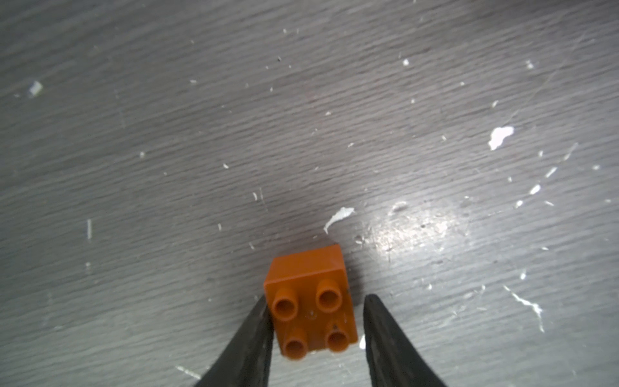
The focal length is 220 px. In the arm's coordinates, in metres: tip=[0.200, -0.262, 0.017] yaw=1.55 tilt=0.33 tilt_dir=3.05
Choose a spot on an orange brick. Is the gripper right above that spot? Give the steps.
Orange brick: at (306, 264)
Where the gripper would land: (315, 308)
Gap right in the image ≈ -0.003 m
Gap up in the image ≈ 0.023 m
Image right, in the arm's axes = (cos(yaw), sin(yaw)) = (cos(1.55), sin(1.55)) = (0.021, 1.000)
Image up, in the arm's axes = (-sin(yaw), cos(yaw)) = (-1.000, 0.021)
Move = gap right × image right + gap up × image up = -0.003 × (0.021, 1.000) + 0.023 × (-1.000, 0.021) = (-0.023, -0.003) m
Goal = tip + move = (0.200, -0.262) + (-0.023, -0.003) = (0.177, -0.265) m
Distance to move = √((-0.023)² + (-0.003)²) = 0.023 m
Lined up (within 0.02 m)? 0.023 ≥ 0.02, so no
